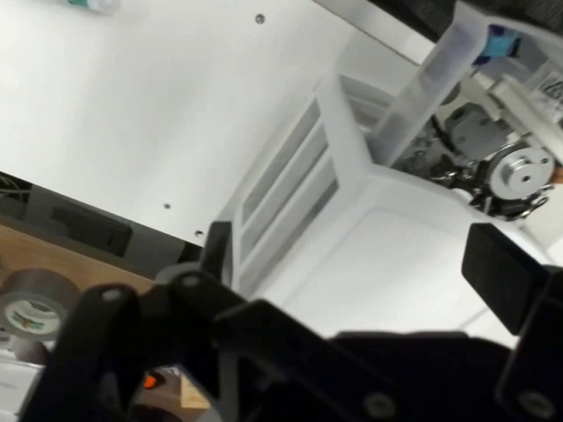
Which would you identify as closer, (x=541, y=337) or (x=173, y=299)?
(x=541, y=337)

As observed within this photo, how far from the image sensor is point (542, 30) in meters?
0.228

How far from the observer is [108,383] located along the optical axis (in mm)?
81

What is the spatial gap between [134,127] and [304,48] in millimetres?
176

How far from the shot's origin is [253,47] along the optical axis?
0.371 metres

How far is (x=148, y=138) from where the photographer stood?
41.9 centimetres

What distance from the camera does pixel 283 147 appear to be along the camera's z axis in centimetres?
42.5

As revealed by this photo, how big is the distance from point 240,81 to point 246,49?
0.029m

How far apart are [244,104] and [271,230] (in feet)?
0.412

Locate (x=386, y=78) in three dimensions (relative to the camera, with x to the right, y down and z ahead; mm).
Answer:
(95, -120, 392)

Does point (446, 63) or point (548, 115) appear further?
point (548, 115)

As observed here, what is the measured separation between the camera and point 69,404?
0.242 ft

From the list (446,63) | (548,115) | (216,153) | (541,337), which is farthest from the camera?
(216,153)

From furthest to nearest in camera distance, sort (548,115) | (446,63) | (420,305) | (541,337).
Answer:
1. (420,305)
2. (548,115)
3. (446,63)
4. (541,337)

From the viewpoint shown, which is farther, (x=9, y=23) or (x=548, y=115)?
(x=9, y=23)

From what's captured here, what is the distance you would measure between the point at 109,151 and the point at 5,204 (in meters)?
0.807

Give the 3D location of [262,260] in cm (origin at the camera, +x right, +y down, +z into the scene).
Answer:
(-1.6, 4.2, 36.1)

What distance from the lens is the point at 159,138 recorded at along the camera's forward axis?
420mm

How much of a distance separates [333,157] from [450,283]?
0.413ft

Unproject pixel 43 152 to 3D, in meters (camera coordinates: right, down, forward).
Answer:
(-0.236, -0.059, 0.424)

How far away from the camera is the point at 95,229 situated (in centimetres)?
111.0

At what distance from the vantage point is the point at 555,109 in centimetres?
28.1

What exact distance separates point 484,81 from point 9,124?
1.341 feet
